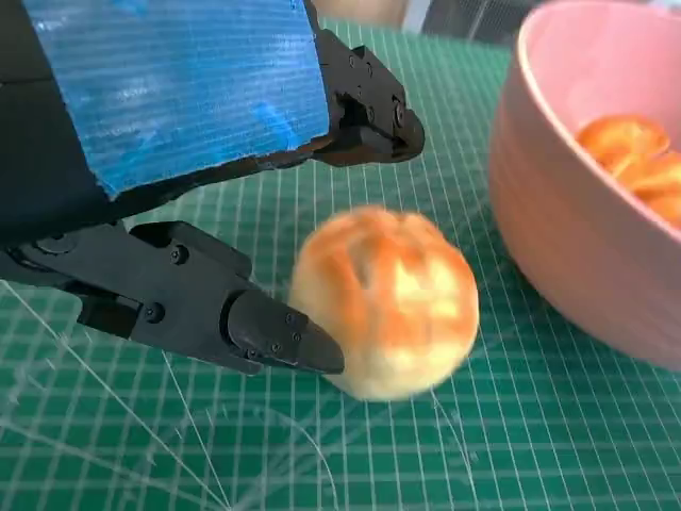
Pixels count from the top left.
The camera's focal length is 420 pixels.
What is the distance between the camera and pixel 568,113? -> Somewhere near 0.235m.
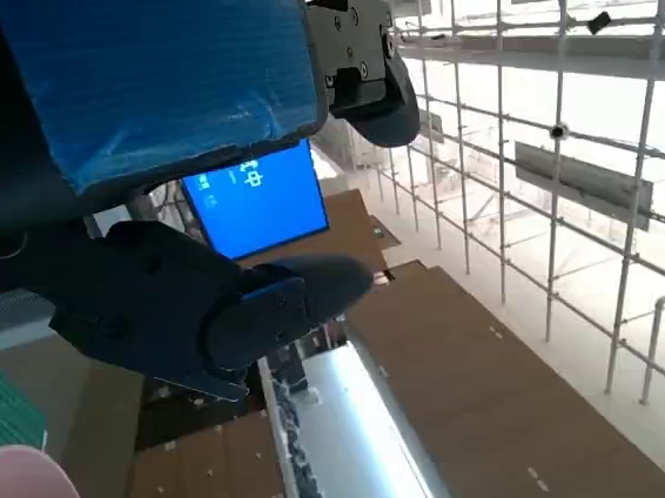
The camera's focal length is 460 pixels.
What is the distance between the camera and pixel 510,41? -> Somewhere near 3.111m.
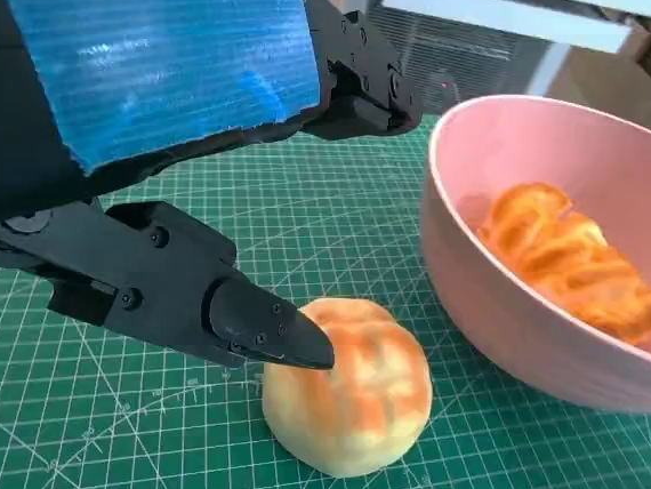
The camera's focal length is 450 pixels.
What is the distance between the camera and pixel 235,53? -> Somewhere near 0.064m.
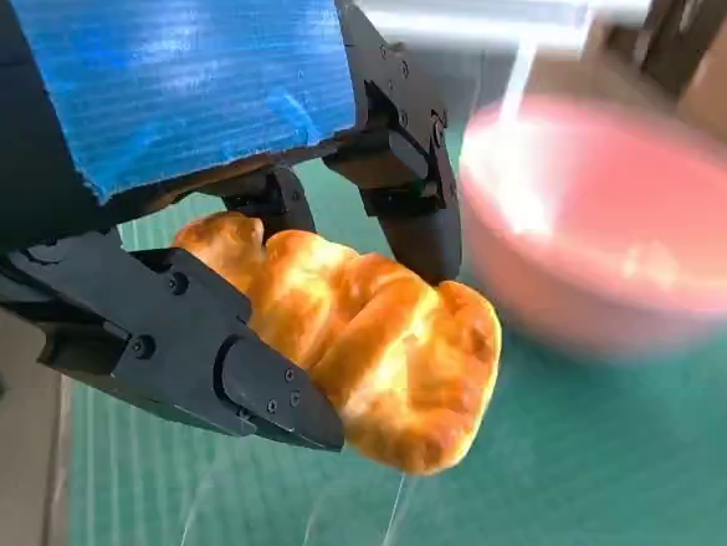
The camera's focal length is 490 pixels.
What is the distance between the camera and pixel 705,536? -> Somewhere near 0.248m.
